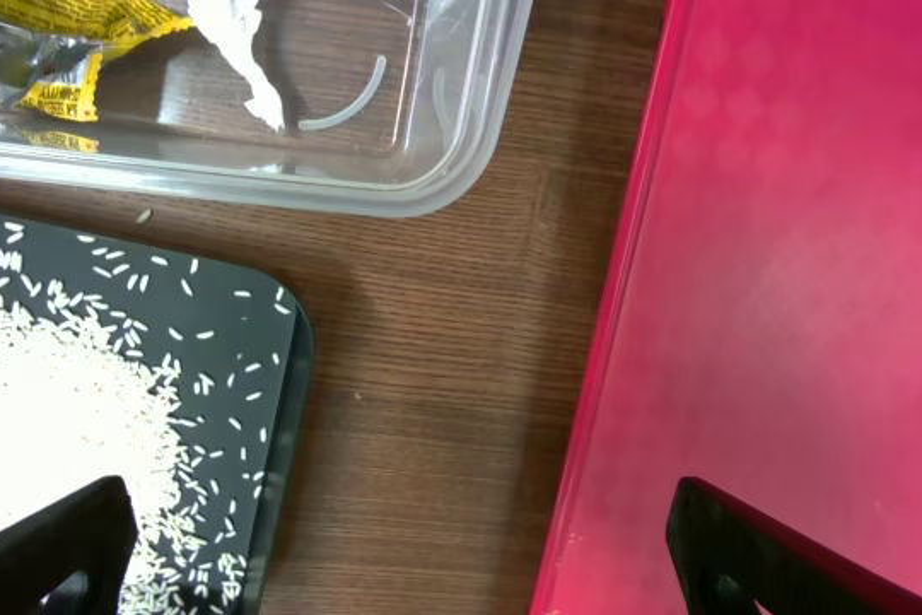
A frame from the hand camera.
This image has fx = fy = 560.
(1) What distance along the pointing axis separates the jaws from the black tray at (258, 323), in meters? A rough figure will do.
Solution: 0.12 m.
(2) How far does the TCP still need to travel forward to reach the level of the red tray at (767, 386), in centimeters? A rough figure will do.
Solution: 13 cm.
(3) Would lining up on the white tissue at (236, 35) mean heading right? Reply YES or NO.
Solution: NO.
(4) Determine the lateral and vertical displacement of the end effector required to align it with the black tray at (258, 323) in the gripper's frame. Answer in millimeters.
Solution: Left by 56 mm / down by 26 mm.
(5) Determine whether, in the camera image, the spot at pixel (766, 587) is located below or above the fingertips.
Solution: Below.
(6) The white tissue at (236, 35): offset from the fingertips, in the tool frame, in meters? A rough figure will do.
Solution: Left by 0.06 m / up by 0.07 m / forward by 0.13 m.
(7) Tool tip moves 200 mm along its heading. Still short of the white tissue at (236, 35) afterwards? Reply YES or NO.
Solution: NO.
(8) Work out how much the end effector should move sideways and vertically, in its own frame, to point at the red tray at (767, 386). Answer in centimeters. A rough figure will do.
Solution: Right by 16 cm / down by 6 cm.
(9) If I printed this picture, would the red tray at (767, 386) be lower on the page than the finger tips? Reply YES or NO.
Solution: NO.
